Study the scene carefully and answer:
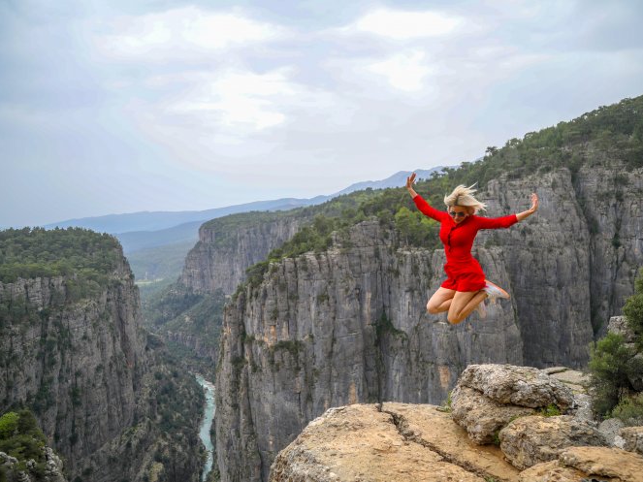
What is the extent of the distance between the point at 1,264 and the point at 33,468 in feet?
171

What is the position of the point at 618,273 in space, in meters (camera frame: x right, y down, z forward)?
(33.97, 3.78, 49.96)

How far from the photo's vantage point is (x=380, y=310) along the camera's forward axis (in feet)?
174

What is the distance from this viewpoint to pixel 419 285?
48857 mm

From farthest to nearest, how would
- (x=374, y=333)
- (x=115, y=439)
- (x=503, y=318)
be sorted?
(x=115, y=439)
(x=374, y=333)
(x=503, y=318)

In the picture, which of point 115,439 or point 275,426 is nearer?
point 275,426

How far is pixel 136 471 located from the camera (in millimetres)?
62301

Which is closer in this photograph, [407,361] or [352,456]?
[352,456]

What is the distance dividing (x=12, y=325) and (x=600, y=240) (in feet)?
236

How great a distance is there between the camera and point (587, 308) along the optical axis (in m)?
50.8

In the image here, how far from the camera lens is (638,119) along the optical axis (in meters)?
55.0

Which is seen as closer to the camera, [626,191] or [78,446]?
[626,191]

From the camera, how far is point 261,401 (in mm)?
50697

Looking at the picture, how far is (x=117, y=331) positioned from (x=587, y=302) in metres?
69.1

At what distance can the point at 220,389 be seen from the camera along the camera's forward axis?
187 feet

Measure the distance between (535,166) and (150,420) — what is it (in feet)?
226

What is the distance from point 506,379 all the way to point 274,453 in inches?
1844

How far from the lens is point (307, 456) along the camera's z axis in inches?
324

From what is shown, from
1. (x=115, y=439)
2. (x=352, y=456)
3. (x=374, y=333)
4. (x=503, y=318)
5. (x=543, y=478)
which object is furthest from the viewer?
(x=115, y=439)

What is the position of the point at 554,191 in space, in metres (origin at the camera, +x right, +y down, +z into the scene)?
(26.78, -5.68, 50.29)

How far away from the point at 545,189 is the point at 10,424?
5655 centimetres

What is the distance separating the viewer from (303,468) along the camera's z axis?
7933 millimetres

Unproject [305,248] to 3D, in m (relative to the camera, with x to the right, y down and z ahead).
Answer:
(-1.87, 0.96, 53.71)
